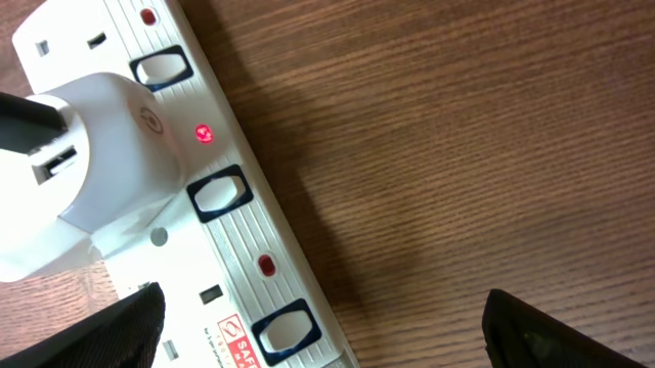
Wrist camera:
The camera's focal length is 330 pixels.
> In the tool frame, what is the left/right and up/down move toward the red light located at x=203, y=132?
It needs 4.5cm to the left and 3.7cm up.
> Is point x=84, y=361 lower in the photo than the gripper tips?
Yes.
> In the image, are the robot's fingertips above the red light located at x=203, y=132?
No.
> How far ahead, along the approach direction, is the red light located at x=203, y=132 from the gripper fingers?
Approx. 4.7cm.
